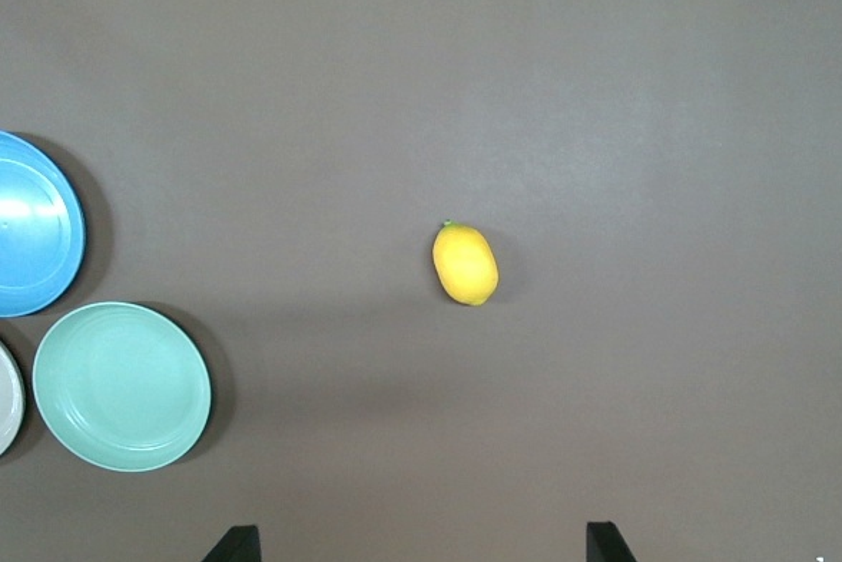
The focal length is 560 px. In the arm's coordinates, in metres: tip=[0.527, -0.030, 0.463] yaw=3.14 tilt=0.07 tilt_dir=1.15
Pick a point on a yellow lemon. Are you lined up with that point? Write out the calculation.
Yellow lemon: pixel (463, 255)
Where the gripper would land: (459, 309)
Error right in the picture ≈ 0.006 m
Error up in the picture ≈ 0.061 m
Picture right, in the arm's axes = (cos(yaw), sin(yaw)) = (cos(3.14), sin(3.14)) = (-1.000, 0.002)
Picture up, in the arm's axes = (-sin(yaw), cos(yaw)) = (-0.002, -1.000)
Move = error right * picture right + error up * picture up = 0.006 * (-1.000, 0.002) + 0.061 * (-0.002, -1.000) = (-0.006, -0.061) m
New position = tip + move = (0.527, -0.030) + (-0.006, -0.061) = (0.521, -0.091) m
Distance to move = sqrt((-0.006)^2 + (-0.061)^2) = 0.061 m
Lined up (within 0.02 m)? 0.061 >= 0.02, so no
